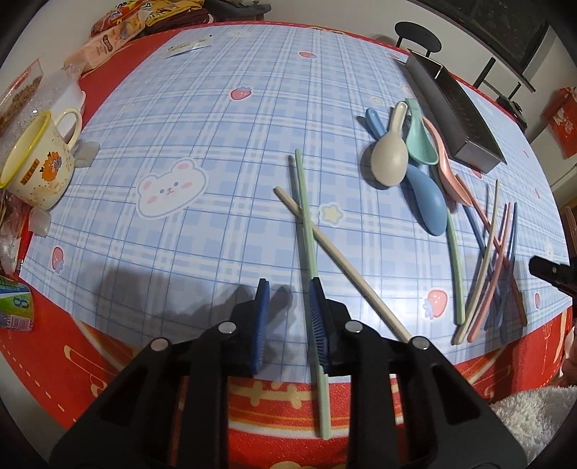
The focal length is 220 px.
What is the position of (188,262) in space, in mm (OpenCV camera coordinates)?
(-72, 22, 148)

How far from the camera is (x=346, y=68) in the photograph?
0.27 metres

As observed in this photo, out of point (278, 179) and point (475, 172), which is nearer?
point (278, 179)

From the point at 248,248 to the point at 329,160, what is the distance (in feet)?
0.35

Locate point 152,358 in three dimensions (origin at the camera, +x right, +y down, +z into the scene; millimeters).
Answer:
(-44, 41, 53)

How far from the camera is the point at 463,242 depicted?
6.89 inches

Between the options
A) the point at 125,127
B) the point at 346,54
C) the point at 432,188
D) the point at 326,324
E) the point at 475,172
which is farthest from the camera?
the point at 346,54

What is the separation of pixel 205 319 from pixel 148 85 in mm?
330

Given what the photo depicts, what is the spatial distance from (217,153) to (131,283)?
133mm

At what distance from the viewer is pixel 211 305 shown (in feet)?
0.46

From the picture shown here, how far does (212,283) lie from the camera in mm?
145

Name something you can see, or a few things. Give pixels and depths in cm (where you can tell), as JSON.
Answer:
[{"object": "mug", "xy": [39, 158]}, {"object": "perforated tray", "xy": [454, 111], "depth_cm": 20.0}, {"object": "mat", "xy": [216, 144], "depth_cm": 18.8}]

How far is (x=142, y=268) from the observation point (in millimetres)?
142

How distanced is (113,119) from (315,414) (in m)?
0.39

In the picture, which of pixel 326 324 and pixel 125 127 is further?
pixel 125 127

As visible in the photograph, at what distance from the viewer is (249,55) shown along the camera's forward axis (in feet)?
0.86

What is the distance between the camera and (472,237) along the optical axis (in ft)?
0.59

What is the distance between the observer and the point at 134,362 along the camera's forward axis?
49 millimetres
